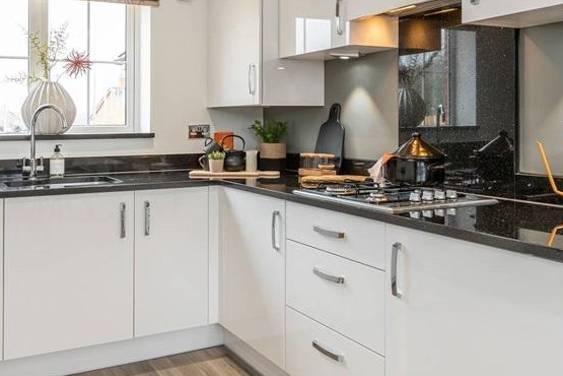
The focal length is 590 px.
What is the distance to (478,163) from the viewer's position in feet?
8.34

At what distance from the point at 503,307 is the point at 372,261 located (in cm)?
52

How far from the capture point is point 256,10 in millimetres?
3179

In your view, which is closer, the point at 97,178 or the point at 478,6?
the point at 478,6

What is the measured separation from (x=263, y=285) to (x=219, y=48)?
1542 millimetres

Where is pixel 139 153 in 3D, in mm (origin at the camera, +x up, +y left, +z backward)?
(210, 880, -3577)

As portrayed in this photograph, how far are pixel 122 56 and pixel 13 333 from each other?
177 centimetres

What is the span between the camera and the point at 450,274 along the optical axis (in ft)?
5.99

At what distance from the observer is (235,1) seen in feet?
11.0

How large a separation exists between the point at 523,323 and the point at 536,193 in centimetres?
84

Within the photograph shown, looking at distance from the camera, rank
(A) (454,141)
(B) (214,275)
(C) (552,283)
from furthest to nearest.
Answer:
(B) (214,275) > (A) (454,141) > (C) (552,283)

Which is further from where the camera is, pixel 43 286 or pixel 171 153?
pixel 171 153

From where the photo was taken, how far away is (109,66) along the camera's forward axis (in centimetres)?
354

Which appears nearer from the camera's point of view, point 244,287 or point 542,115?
point 542,115

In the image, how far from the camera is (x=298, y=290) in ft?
8.34

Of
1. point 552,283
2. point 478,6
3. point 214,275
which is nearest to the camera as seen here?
point 552,283

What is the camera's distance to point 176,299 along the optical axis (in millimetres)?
3070

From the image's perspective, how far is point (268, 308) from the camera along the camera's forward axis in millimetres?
2770

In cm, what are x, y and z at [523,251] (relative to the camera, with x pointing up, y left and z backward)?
(-15, -61, -159)

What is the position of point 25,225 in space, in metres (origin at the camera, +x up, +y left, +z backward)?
(-0.17, 1.17, -2.62)

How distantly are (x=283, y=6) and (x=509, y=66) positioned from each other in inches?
49.9

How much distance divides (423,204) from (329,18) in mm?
1098

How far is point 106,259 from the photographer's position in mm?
2843
